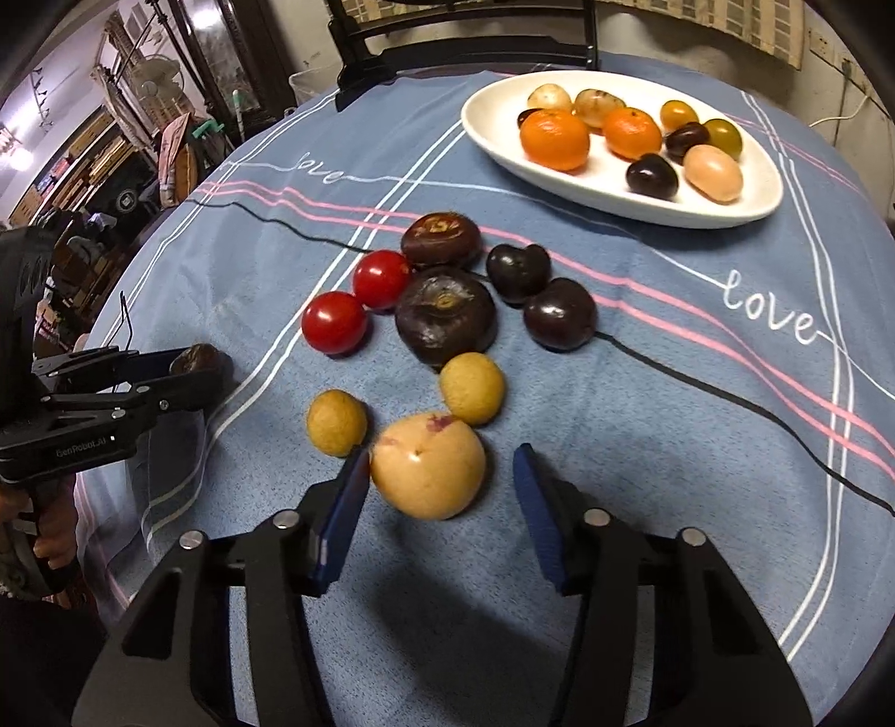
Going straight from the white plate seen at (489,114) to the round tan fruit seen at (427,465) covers 269 mm.
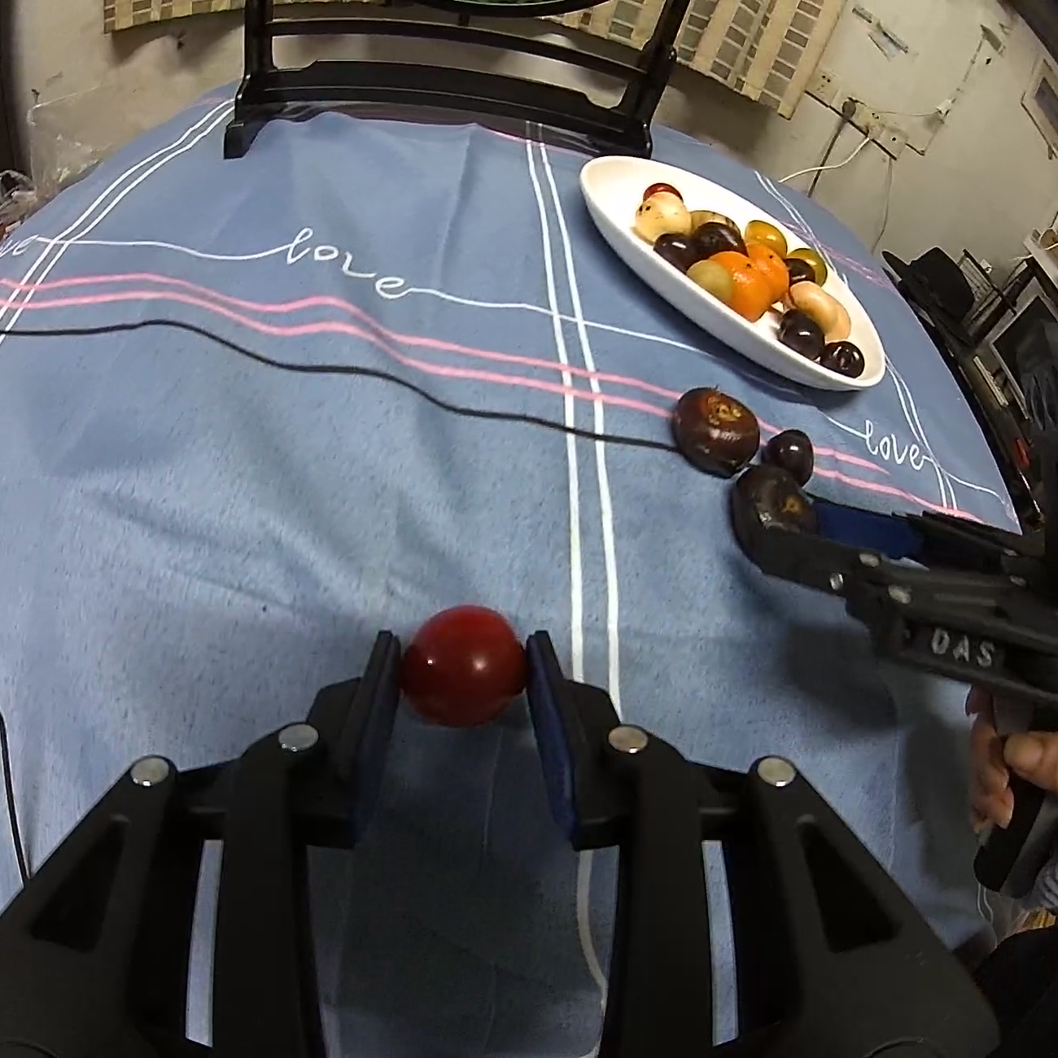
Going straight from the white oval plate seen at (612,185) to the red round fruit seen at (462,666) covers 353 mm.
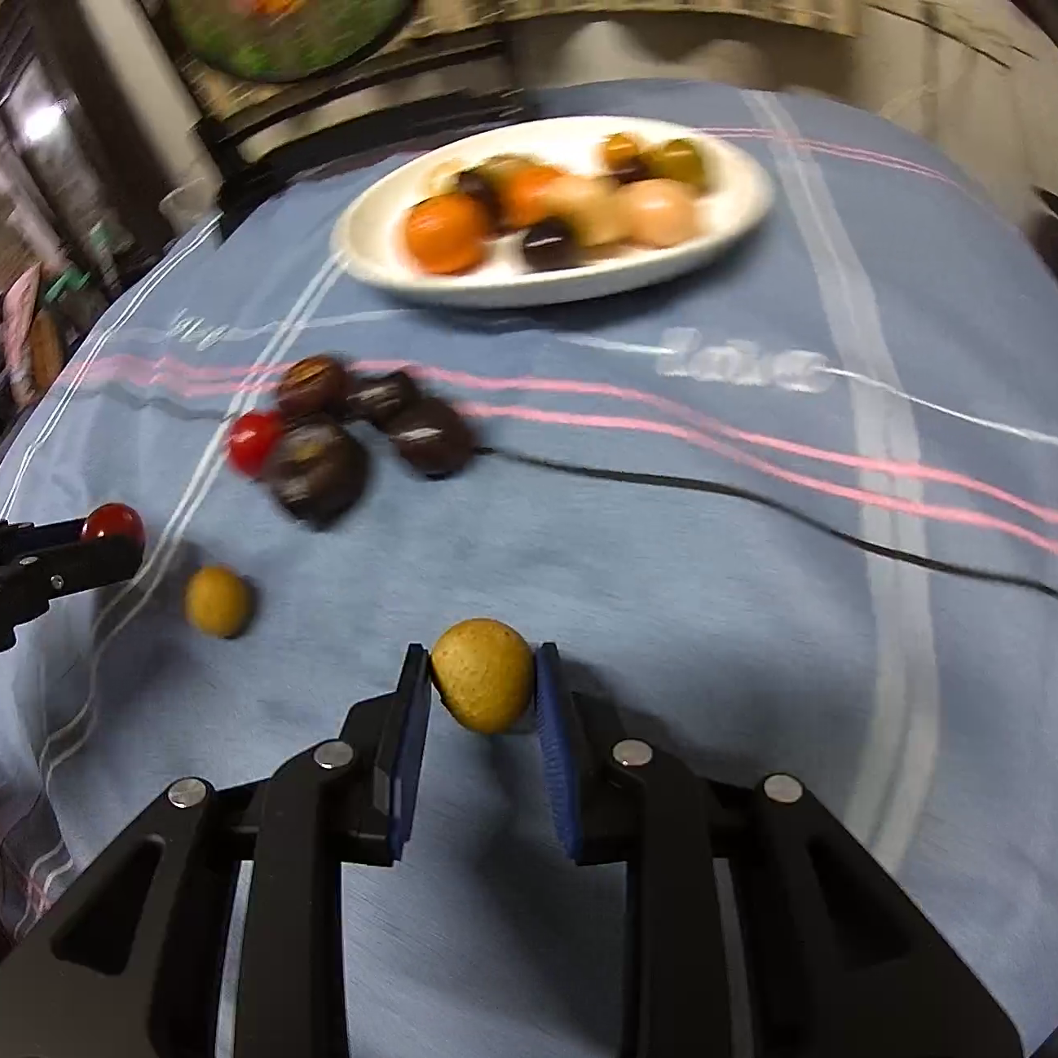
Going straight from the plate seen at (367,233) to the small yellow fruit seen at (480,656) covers 278 mm.
